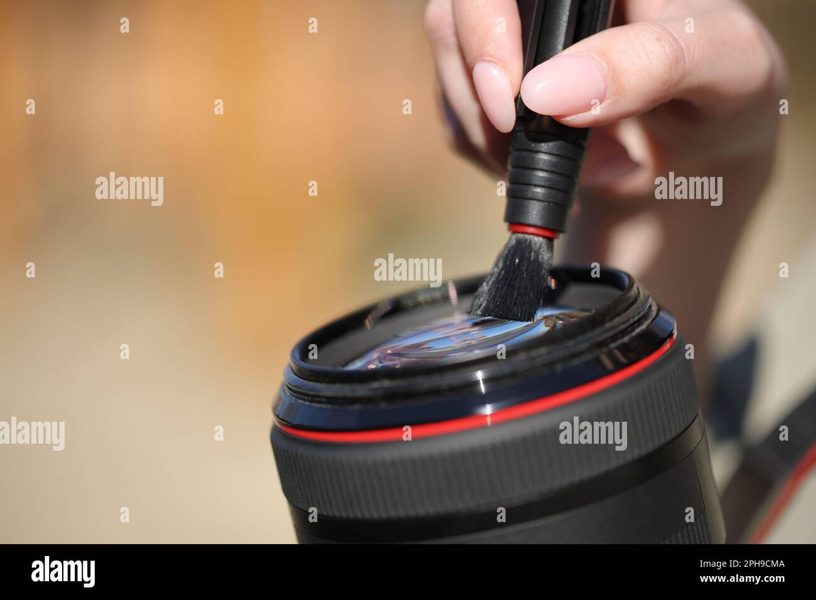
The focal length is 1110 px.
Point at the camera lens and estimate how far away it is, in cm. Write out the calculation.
Pixel: (497, 421)
Edges: (275, 425), (699, 421)
Span in the image = sqrt((699 - 275)^2 + (425 - 421)^2) = 424 px
True span ≈ 7.8 cm
Distance from the camera = focal length * true span / span in the image = 1110 * 7.8 / 424 = 20.4 cm
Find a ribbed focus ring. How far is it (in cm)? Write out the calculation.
Pixel: (487, 455)
Edges: (288, 498), (696, 407)
Span in the image = sqrt((696 - 288)^2 + (498 - 407)^2) = 418 px
True span ≈ 7.6 cm
Distance from the camera = focal length * true span / span in the image = 1110 * 7.6 / 418 = 20.2 cm
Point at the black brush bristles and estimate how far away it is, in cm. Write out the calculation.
Pixel: (516, 280)
Edges: (492, 316), (543, 236)
Span in the image = sqrt((543 - 492)^2 + (316 - 236)^2) = 95 px
True span ≈ 2.0 cm
Distance from the camera = focal length * true span / span in the image = 1110 * 2.0 / 95 = 23.4 cm
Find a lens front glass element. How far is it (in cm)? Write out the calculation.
Pixel: (462, 338)
Edges: (344, 367), (587, 314)
Span in the image = sqrt((587 - 344)^2 + (367 - 314)^2) = 249 px
True span ≈ 5.3 cm
Distance from the camera = focal length * true span / span in the image = 1110 * 5.3 / 249 = 23.6 cm
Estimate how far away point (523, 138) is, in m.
0.230
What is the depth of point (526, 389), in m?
0.198
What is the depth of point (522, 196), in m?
0.229
